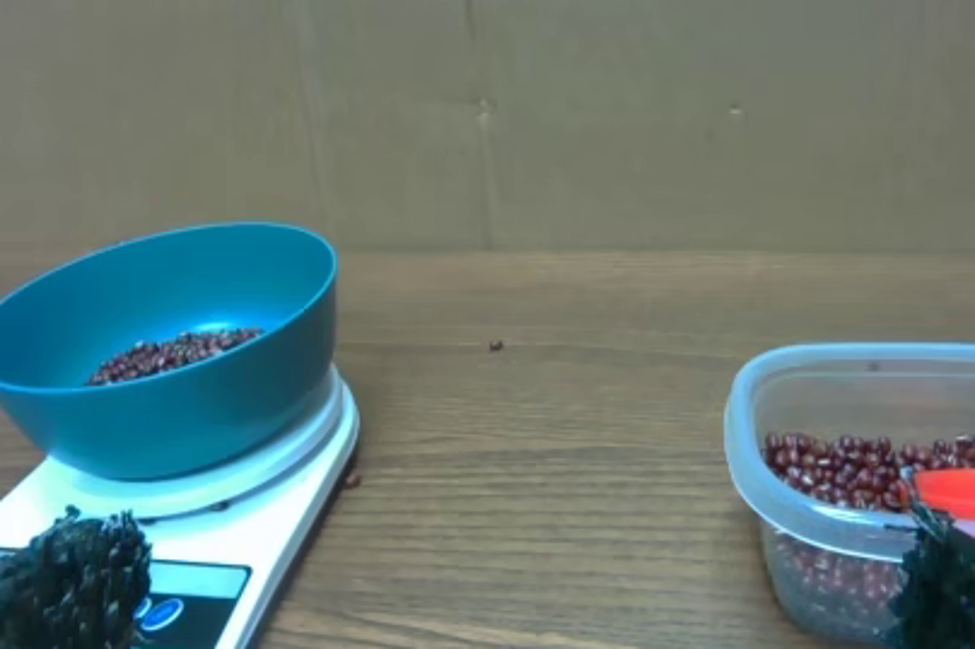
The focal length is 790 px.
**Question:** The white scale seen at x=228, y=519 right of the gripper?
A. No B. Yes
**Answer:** A.

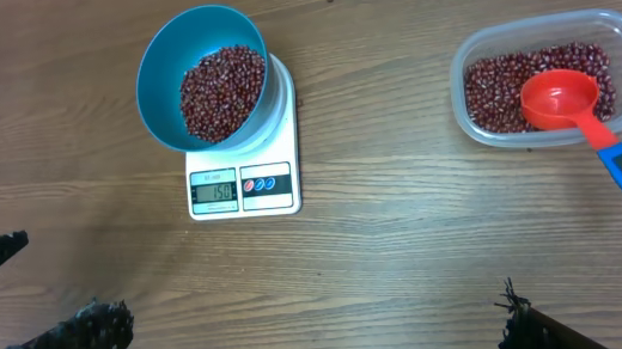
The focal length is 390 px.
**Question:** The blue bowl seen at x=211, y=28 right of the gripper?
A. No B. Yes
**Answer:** A.

